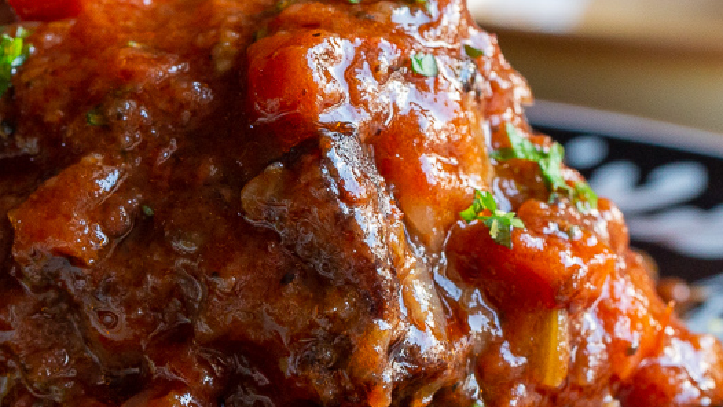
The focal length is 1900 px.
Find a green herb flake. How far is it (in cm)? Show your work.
Pixel: (547, 168)
Edges: (506, 134), (595, 205)
Span in pixels = √((595 - 506)² + (205 - 134)²) = 114 px
Real span ≈ 1.4 cm
Depth = focal length × real span / span in pixels = 1900 × 1.4 / 114 = 23.3 cm
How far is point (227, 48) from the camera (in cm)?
21.5
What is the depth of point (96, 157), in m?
0.211
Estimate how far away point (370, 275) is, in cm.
20.2
